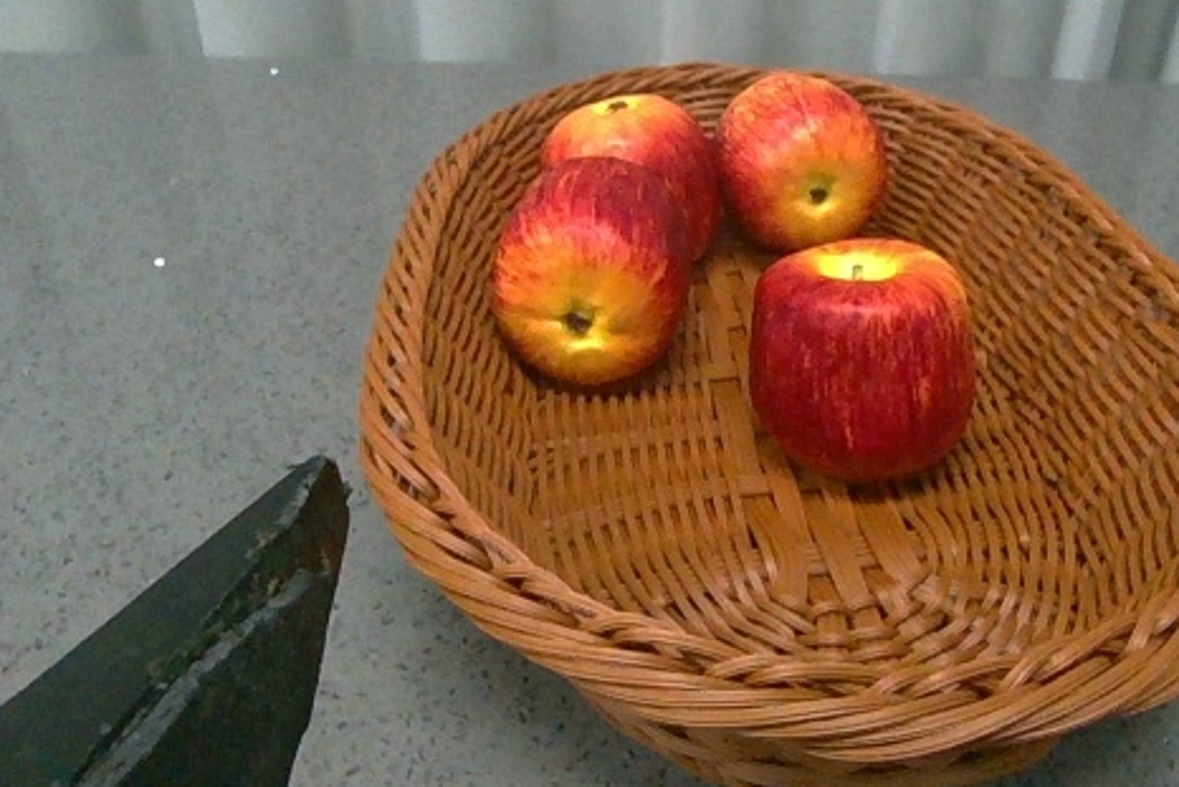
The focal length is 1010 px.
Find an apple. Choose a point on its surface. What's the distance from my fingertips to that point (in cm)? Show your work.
Where the fingertips would meet: at (751, 473), depth ≈ 10.2 cm
Apple: at (861, 360), depth ≈ 26.8 cm
Forward = object depth − fingertip depth = 26.8 − 10.2 = 16.6 cm
Right of the fingertips ≈ 4.4 cm
Down from the fingertips ≈ 0.5 cm
Straight-line distance = √(forward² + right² + down²) = √(16.6² + 4.4² + 0.5²) = 17.2 cm
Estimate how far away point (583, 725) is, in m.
0.243
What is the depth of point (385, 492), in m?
0.216
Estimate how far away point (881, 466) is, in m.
0.280
